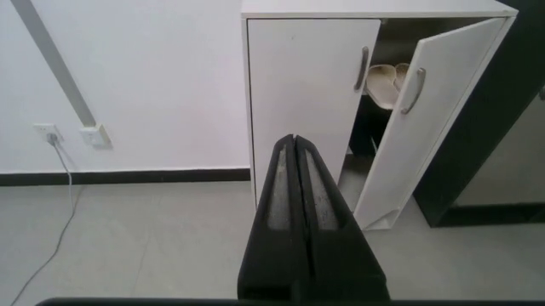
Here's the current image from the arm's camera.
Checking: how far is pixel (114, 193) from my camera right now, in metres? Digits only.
1.206

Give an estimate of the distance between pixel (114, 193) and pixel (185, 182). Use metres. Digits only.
0.301

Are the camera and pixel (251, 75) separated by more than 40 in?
no

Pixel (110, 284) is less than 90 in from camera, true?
yes

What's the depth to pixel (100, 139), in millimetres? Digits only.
1043

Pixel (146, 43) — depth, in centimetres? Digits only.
83.2

